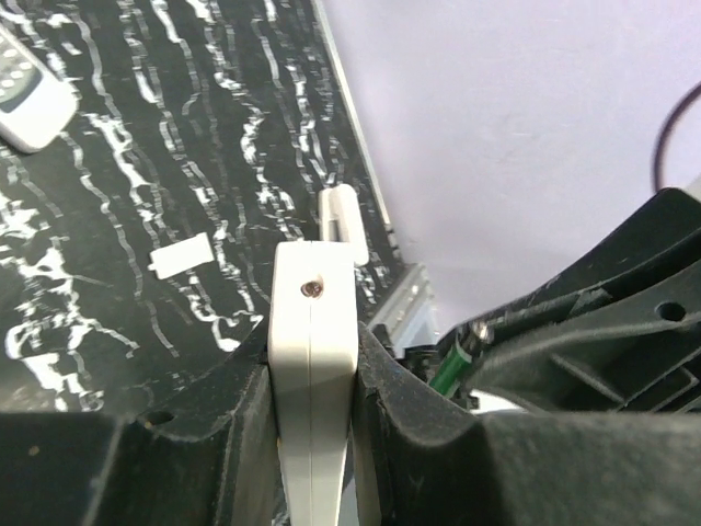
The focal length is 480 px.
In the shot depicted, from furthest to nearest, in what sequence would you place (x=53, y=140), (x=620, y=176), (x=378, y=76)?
(x=378, y=76) > (x=620, y=176) > (x=53, y=140)

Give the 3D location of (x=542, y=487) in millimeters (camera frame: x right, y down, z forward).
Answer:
(13, 15, 32)

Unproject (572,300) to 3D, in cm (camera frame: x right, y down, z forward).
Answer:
(8.4, 1.4, 18.4)

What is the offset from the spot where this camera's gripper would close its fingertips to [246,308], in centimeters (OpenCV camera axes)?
(-9.1, 2.6, 31.4)

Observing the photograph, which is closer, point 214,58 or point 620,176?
point 214,58

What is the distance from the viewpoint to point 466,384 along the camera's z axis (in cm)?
16.7

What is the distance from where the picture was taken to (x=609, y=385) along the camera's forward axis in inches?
7.66

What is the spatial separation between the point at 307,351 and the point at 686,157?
0.673 metres

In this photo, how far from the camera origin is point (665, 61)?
57.2 centimetres

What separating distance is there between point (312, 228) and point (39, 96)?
0.330 m

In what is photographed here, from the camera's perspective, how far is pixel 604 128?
62.8cm

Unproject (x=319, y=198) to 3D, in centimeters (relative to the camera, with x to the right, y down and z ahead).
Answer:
(-4.0, -8.1, 59.9)

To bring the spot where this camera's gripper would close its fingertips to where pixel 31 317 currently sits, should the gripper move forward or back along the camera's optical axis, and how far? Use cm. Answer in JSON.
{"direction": "forward", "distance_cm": 14.1}

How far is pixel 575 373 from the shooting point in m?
0.185

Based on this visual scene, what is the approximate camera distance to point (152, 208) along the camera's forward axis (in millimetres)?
382

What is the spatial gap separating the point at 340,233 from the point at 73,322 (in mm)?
331

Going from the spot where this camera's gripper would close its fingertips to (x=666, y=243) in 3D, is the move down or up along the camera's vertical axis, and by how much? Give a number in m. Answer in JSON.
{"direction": "up", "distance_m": 0.027}

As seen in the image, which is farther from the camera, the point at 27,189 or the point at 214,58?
the point at 214,58

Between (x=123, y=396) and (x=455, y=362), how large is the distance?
0.273 meters

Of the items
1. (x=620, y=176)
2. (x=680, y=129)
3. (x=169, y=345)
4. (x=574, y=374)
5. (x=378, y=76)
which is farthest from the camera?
(x=378, y=76)

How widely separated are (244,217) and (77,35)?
20.8cm

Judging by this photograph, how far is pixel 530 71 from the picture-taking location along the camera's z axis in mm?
637

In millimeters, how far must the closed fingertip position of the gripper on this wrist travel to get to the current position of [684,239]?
150

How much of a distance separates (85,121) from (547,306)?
33.7 cm

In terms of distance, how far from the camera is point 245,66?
1.669ft

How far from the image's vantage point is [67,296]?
12.29 inches

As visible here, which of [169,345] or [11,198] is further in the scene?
[169,345]
